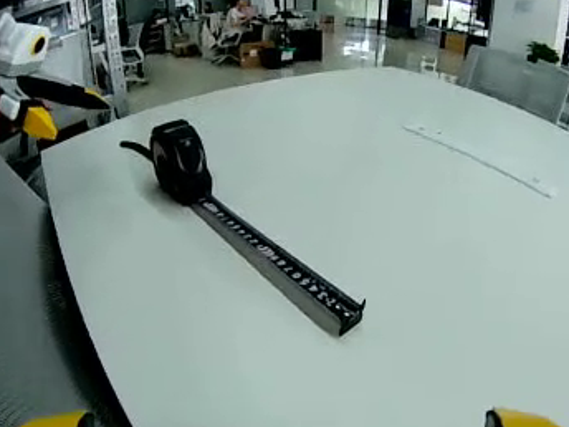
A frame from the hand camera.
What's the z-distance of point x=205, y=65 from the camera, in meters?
4.811 m
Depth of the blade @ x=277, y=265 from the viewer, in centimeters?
28.8 cm
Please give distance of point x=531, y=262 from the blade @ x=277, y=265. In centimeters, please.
27.4 cm
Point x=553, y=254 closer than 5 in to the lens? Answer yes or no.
no
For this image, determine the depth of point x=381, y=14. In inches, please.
201.1 in
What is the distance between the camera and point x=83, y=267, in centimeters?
30.4 cm
